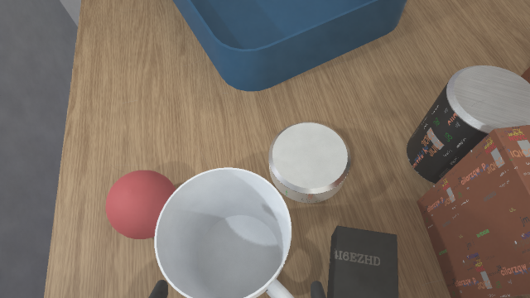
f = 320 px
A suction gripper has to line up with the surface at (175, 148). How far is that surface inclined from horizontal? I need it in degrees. Around 0 deg.
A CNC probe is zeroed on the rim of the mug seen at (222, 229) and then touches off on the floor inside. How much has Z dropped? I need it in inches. Around 4 inches.
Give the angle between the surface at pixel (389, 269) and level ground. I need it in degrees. Around 0 deg.
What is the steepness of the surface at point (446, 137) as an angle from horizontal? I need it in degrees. Around 90 deg.
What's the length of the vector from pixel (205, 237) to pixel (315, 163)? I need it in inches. Around 5 inches.
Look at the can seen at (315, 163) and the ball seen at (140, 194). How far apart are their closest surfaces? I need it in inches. Around 4 inches.
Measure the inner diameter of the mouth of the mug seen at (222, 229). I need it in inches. Around 4 inches.
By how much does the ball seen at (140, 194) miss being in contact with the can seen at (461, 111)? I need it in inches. Around 10 inches.
